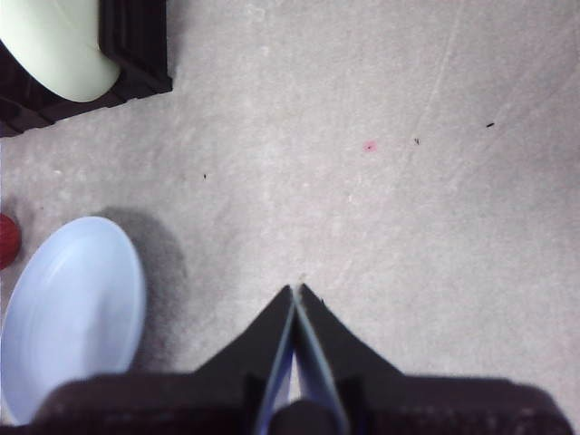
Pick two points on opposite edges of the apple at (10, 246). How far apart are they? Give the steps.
True span ~ 5.2 cm
Endpoints: (10, 218), (10, 265)
Span in pixels = 265 - 218 = 47 px
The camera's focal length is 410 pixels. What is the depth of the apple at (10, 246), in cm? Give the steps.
Depth = focal length * true span / span in pixels = 410 * 5.2 / 47 = 45.4 cm
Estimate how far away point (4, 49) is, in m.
0.412
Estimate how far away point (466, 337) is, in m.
0.293
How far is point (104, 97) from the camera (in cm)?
42.5
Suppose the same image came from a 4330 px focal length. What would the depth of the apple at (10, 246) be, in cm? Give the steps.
Depth = focal length * true span / span in pixels = 4330 * 5.2 / 47 = 479.1 cm
